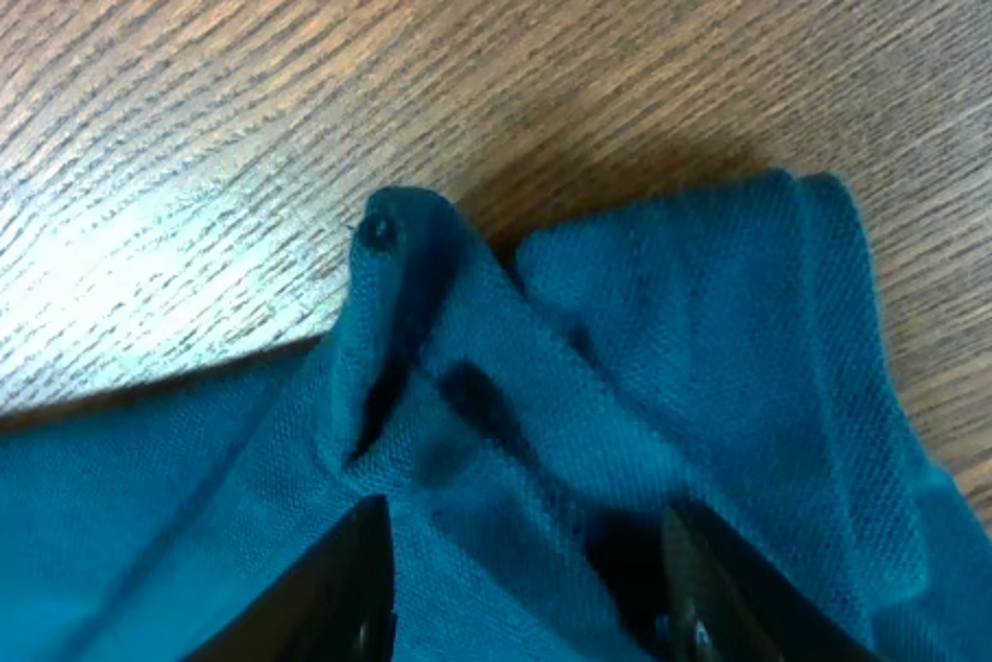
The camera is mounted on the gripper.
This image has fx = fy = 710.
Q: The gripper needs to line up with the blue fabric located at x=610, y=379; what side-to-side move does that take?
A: For the blue fabric located at x=610, y=379: 1.0cm right.
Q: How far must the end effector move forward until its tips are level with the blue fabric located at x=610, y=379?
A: It's 1.8cm.
